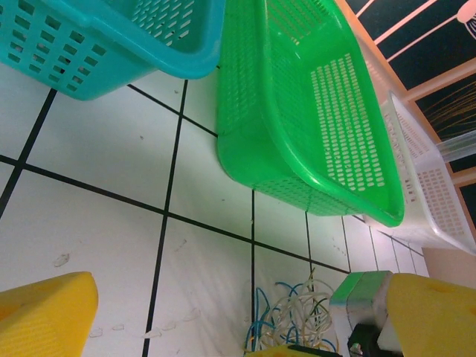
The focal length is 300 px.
> The green basket at <303, 137>: which way does the white basket at <424, 212> have to move to get there, right or left?
left
> If the robot picked up the green basket at <303, 137>, which horizontal direction would it need to carry it to reach the teal basket at <85, 47>?
left
> Relative to where the teal basket at <85, 47> is, is the white basket at <424, 212> farther from the lens or closer to it?
farther
> Is a 21cm forward movement of the gripper going to overshoot the green basket at <303, 137> with the fingertips?
no
> Determine whether the white basket at <424, 212> is down or up from the green basket at <303, 137> in the image.
down
